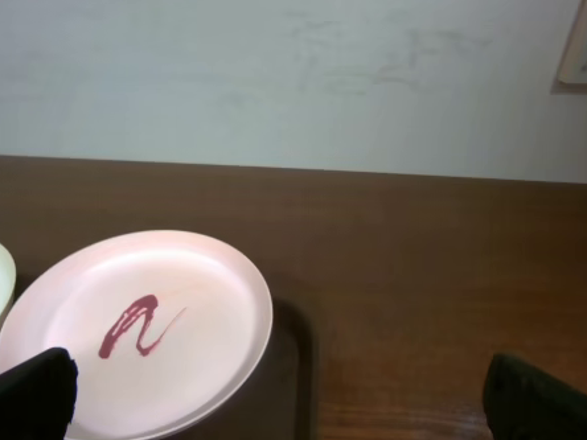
Relative to the camera, is the point at x=262, y=403 farther off than the point at x=78, y=112? Return a boolean.
False

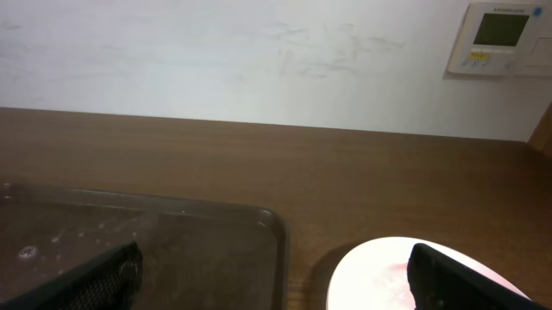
Relative to the camera, is the point at x=184, y=196 farther off than the point at x=416, y=89? Return a boolean.
False

